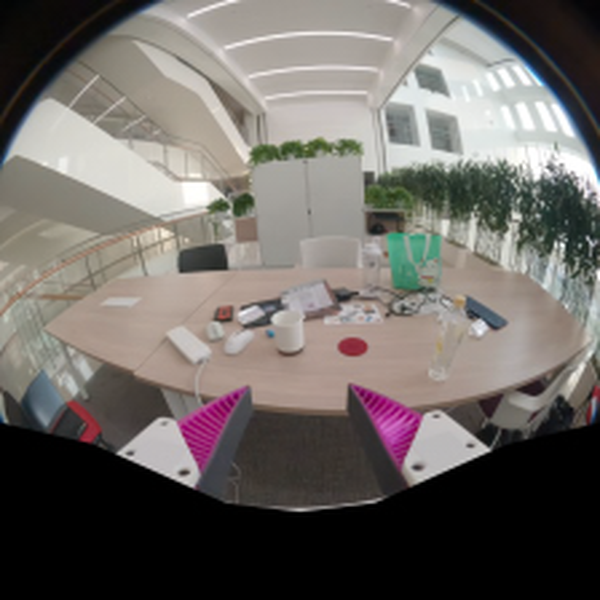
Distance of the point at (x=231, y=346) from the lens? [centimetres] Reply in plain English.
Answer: Somewhere near 67.9 centimetres.
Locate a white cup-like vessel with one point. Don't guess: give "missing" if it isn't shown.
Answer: (x=287, y=333)
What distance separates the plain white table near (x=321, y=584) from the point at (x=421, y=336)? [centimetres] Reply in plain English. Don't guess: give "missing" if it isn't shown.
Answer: missing
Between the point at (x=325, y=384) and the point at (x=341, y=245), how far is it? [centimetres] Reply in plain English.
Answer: Best guess: 105.0 centimetres.
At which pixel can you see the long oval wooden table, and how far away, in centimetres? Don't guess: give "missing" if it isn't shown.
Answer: (x=162, y=362), 65.0 centimetres
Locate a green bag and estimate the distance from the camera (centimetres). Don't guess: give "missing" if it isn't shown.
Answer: (x=411, y=258), 94.6 centimetres
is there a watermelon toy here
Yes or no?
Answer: No
